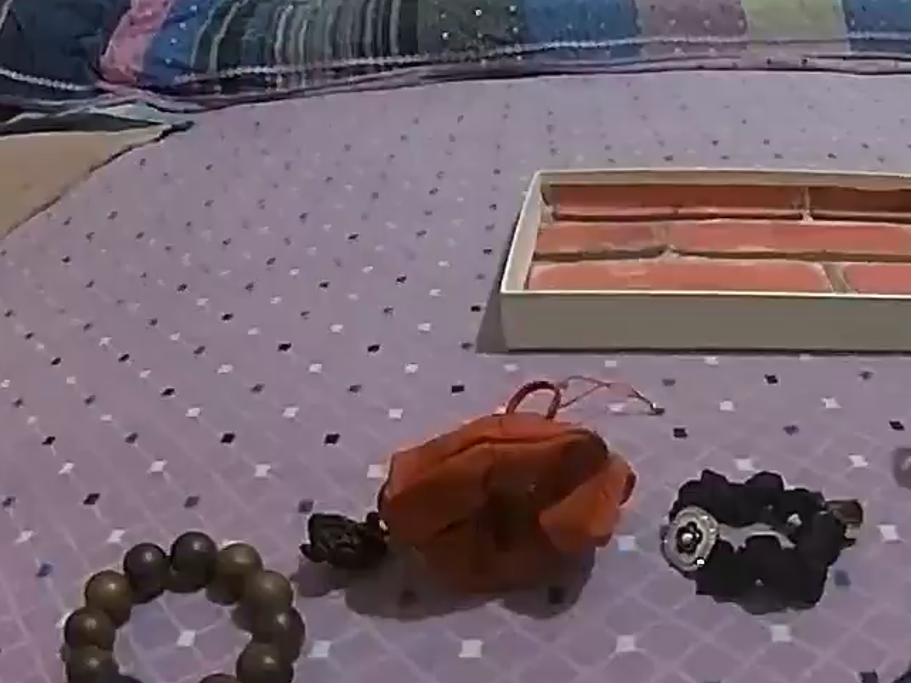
Input: Which way, right or left in the image, would the black scrunchie at x=755, y=536 be shoved if the orange pouch at x=506, y=493 were pushed straight into it?
Output: right
Input: Which of the two gets the larger horizontal pixel coordinate, the orange pouch at x=506, y=493 or the black scrunchie at x=755, y=536?
Output: the black scrunchie
